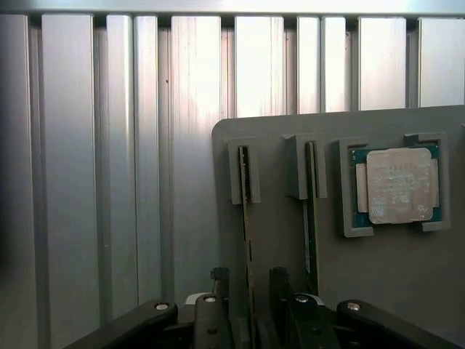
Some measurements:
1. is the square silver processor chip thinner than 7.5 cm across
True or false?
true
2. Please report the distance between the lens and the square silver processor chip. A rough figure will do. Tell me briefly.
16 cm, roughly.
